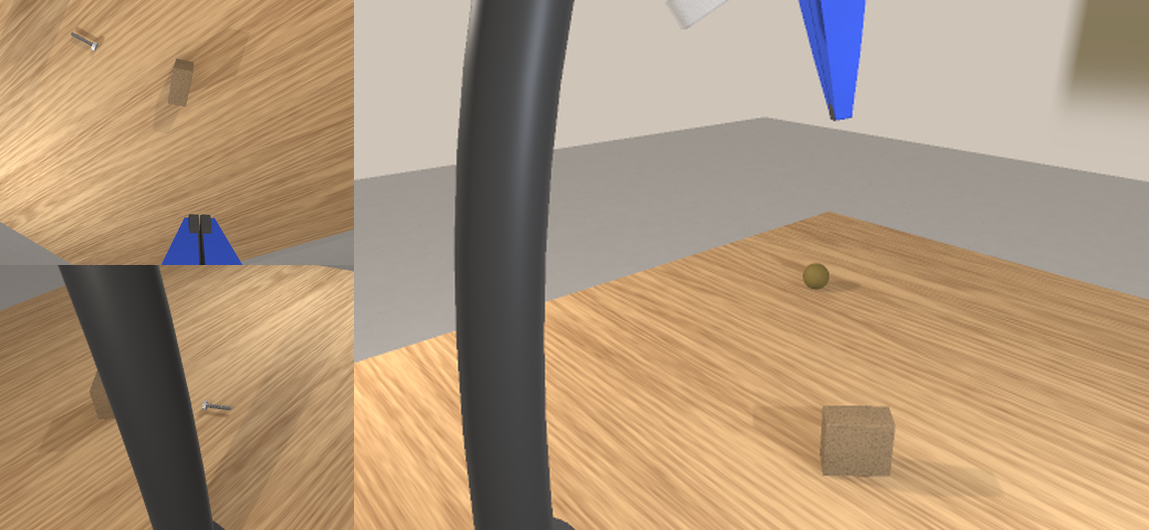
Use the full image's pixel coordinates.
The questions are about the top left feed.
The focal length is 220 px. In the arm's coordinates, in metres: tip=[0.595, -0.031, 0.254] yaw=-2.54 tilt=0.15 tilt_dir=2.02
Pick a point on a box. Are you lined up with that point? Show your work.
Box: pixel (180, 82)
Where the gripper would land: (198, 64)
Error right in the picture ≈ -0.028 m
Error up in the picture ≈ -0.014 m
Picture right, in the arm's axes = (cos(yaw), sin(yaw)) = (cos(-2.54), sin(-2.54)) = (-0.824, -0.566)
Picture up, in the arm's axes = (-sin(yaw), cos(yaw)) = (0.566, -0.824)
Move = error right · picture right + error up · picture up = -0.028 · (-0.824, -0.566) + (-0.014) · (0.566, -0.824) = (0.015, 0.027) m
New position = tip + move = (0.595, -0.031) + (0.015, 0.027) = (0.610, -0.004) m
Distance to move = √(0.015² + 0.027²) = 0.031 m
Lined up (within 0.02 m)? 0.031 ≥ 0.02, so no
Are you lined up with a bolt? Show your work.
Bolt: pixel (86, 41)
Where the gripper would land: (198, 64)
Error right in the picture ≈ -0.186 m
Error up in the picture ≈ 0.035 m
Picture right, in the arm's axes = (cos(yaw), sin(yaw)) = (cos(-2.54), sin(-2.54)) = (-0.824, -0.566)
Picture up, in the arm's axes = (-sin(yaw), cos(yaw)) = (0.566, -0.824)
Move = error right · picture right + error up · picture up = -0.186 · (-0.824, -0.566) + 0.035 · (0.566, -0.824) = (0.173, 0.076) m
New position = tip + move = (0.595, -0.031) + (0.173, 0.076) = (0.768, 0.045) m
Distance to move = √(0.173² + 0.076²) = 0.189 m
Lined up (within 0.02 m)? 0.189 ≥ 0.02, so no
